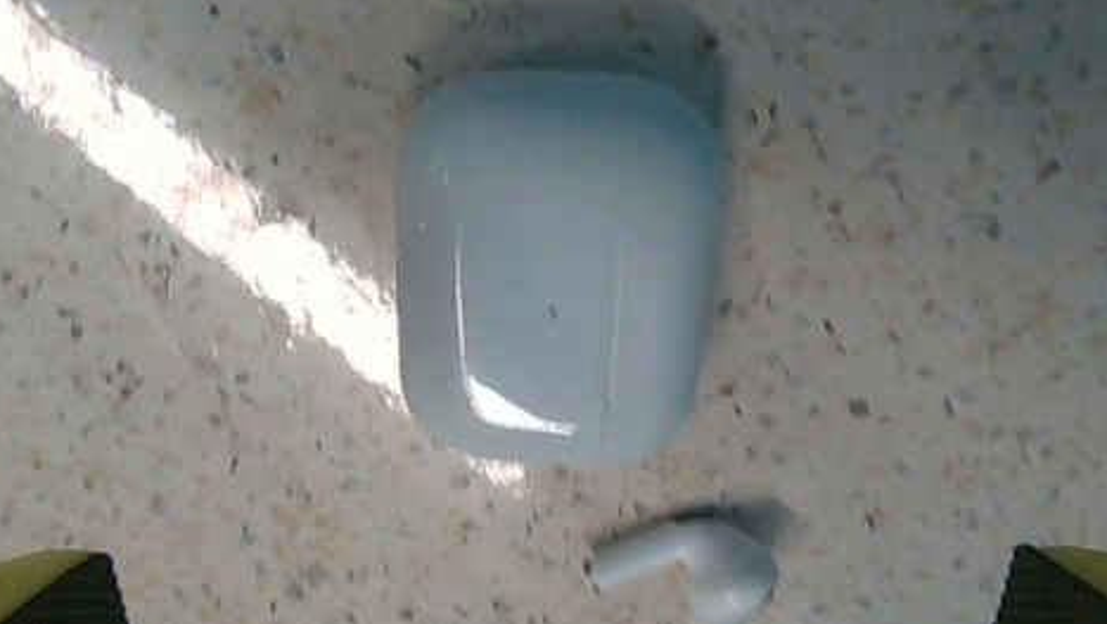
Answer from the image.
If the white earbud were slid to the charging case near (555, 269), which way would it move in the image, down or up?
Up
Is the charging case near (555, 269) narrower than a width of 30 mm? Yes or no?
No
